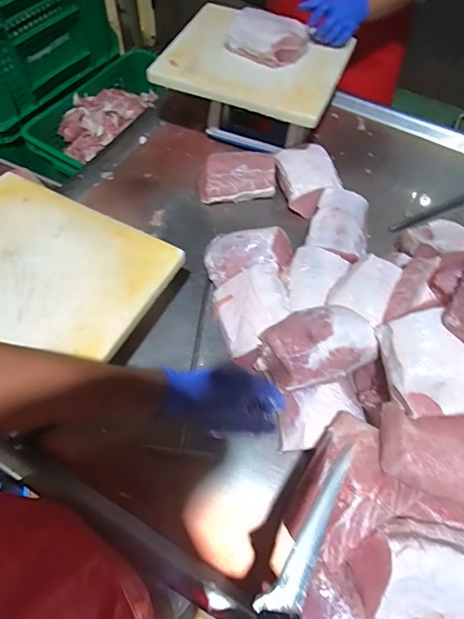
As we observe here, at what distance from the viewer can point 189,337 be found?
0.72 meters

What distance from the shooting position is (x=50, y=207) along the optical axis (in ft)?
2.24

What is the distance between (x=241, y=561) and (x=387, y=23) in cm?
114.7

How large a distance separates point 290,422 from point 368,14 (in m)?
0.88

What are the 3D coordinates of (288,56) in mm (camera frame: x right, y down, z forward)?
(114, -514, 828)

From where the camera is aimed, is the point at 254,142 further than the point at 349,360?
Yes

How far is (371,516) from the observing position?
1.640ft

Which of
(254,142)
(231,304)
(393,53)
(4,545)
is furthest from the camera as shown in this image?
(393,53)

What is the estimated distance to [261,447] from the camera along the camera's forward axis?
63.1 centimetres

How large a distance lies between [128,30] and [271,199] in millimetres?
1819

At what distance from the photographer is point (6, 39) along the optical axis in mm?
952

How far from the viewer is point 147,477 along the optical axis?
607 millimetres

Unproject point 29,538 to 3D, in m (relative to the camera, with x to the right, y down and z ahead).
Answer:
(-0.142, 0.161, 0.287)

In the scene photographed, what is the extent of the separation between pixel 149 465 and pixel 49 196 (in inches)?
18.71

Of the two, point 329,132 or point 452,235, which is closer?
point 452,235

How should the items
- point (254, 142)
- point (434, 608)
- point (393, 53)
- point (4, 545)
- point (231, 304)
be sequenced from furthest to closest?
point (393, 53) > point (254, 142) > point (231, 304) > point (434, 608) > point (4, 545)

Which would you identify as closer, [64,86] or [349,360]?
[349,360]

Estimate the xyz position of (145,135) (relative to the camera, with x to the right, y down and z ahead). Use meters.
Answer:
(-0.205, -0.412, 0.969)

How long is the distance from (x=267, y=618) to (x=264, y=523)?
21.4 cm

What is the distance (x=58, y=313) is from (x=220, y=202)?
17.02 inches

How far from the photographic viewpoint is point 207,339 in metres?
0.72

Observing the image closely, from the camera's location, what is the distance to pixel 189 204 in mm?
857

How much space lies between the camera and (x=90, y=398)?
40.3cm
